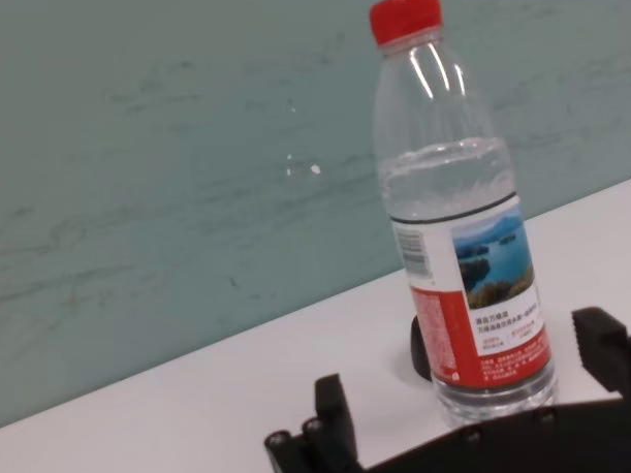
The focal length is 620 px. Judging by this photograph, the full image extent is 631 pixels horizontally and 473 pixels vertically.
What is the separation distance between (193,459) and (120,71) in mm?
309

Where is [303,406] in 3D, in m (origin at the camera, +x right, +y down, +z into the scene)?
(-0.008, 0.113, 0.412)

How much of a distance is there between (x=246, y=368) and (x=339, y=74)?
277 mm

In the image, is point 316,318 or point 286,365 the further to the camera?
point 316,318

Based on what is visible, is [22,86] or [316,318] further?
[316,318]

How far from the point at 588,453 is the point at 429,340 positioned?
19.5cm

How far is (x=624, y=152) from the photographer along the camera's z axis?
70.7cm

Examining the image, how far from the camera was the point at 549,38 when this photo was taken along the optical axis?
650mm

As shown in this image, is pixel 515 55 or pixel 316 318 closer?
pixel 316 318

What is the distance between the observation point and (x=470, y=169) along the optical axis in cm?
27.9

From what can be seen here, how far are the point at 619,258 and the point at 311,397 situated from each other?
0.281m

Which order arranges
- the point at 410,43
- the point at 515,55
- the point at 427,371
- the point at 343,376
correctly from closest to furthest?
the point at 410,43 < the point at 427,371 < the point at 343,376 < the point at 515,55

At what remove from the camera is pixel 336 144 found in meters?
0.584

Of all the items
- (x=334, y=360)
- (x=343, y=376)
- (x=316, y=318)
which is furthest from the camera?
(x=316, y=318)

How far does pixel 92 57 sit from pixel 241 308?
245 mm

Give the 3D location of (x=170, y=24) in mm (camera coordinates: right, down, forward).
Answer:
(-118, -174, 517)

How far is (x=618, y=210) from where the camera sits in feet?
2.053

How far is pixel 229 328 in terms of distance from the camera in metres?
0.570

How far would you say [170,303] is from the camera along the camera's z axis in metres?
0.548

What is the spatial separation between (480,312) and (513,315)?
0.016 m

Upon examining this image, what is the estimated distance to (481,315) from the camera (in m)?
0.293

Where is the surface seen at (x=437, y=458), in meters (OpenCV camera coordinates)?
(0.026, 0.048, 0.134)

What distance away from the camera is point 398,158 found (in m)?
0.293
